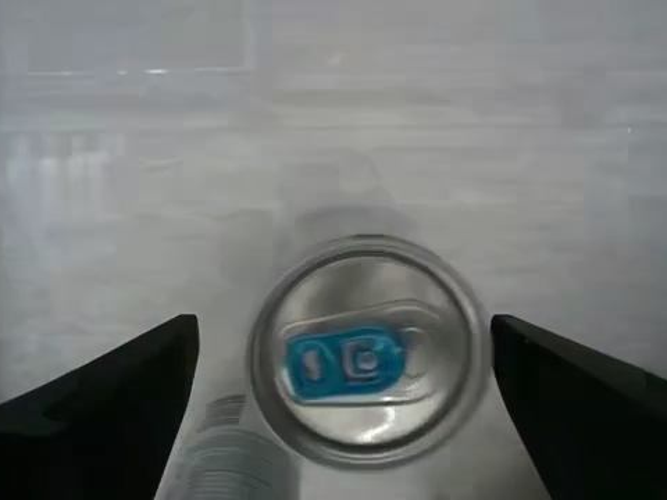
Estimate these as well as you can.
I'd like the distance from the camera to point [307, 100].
22.3 cm
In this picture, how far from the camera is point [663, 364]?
25.3 cm
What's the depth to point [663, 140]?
23.8 cm
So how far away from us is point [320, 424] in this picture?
10.4 cm
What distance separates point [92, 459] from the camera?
6.1 cm
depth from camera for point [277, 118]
22.4 cm
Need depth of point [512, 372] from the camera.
9.8 cm
